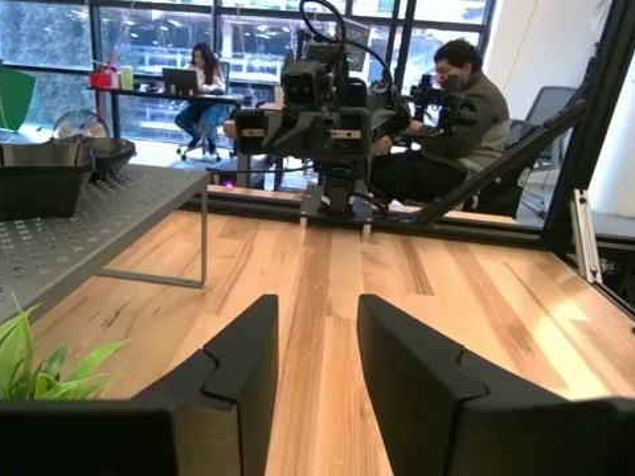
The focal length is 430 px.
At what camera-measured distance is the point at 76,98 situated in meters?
4.25

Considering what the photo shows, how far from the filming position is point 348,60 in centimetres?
63.0

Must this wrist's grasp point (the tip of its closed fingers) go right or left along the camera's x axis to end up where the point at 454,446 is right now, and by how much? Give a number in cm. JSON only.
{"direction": "right", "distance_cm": 1.8}

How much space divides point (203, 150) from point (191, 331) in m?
3.97

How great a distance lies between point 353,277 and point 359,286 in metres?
0.03

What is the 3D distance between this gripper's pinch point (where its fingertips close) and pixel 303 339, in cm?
32.1

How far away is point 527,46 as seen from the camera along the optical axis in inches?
152.72

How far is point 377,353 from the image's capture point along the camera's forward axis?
0.09 meters

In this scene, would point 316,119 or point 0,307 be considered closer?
point 0,307

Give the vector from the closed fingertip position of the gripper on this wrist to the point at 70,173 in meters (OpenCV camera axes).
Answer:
(-0.172, -0.065, 0.174)

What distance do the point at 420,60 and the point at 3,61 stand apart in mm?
4276

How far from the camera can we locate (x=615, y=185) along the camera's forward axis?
3826mm

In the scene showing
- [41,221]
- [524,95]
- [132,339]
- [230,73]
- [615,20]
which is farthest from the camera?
[230,73]

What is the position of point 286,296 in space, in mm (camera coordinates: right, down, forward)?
(-37, 68, 497)

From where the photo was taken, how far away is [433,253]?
67.7 cm

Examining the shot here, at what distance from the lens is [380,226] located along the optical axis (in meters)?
0.74

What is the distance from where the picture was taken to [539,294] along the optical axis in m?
0.58

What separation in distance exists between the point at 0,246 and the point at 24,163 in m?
0.11

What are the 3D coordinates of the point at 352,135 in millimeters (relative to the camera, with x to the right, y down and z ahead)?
(43, -128, 544)

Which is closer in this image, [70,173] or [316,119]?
[70,173]

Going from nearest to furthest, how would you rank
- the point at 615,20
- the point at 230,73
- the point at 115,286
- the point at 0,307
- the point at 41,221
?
the point at 0,307, the point at 41,221, the point at 115,286, the point at 615,20, the point at 230,73

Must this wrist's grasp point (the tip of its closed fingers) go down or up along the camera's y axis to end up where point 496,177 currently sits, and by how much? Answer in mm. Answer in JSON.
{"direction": "up", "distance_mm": 116}

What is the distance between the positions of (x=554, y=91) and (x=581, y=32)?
0.64 m

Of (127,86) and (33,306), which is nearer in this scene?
(33,306)

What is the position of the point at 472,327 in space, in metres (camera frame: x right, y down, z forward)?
(0.168, 0.097, 0.480)

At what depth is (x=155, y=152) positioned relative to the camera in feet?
14.48

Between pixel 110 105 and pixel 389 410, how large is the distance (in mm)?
5022
